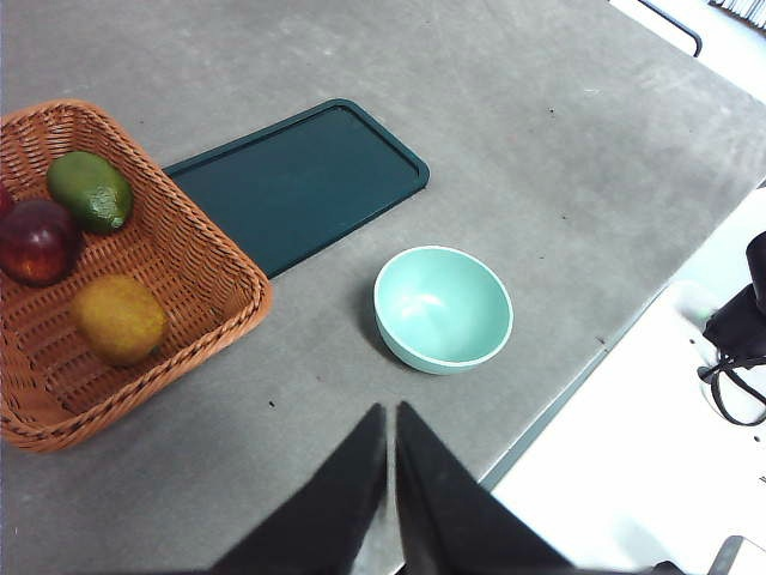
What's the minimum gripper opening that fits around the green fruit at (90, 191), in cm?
5.0
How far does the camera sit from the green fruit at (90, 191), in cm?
44.2
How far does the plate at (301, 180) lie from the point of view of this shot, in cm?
57.3
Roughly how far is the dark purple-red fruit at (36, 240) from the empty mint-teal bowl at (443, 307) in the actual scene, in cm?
33.5
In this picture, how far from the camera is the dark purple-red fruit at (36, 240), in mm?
404
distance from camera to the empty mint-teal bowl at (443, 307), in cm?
51.5
